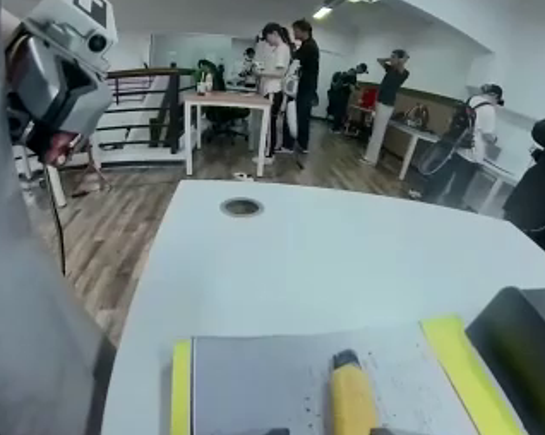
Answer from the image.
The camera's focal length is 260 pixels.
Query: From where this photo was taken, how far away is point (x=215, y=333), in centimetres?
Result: 21.0
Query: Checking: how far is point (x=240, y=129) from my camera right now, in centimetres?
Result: 394.0
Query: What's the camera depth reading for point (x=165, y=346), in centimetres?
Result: 19.3
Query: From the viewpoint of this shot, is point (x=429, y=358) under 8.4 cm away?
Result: No
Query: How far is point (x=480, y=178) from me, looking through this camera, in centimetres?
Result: 254.3
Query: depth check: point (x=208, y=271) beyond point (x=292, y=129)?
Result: No
